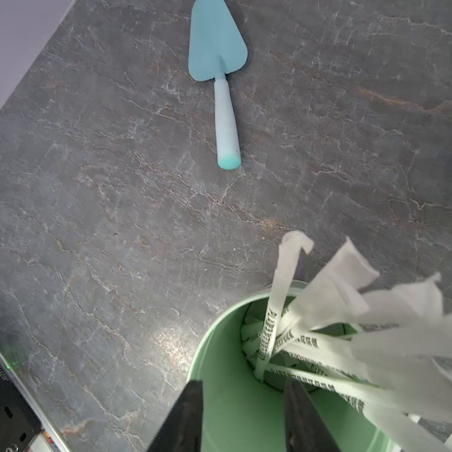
* **fingertips → the teal trowel located at (218,48):** 35.3 centimetres
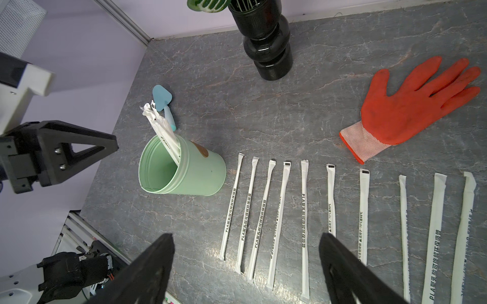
* **fingertips → the red glove located at (396,116):** 35.2 centimetres
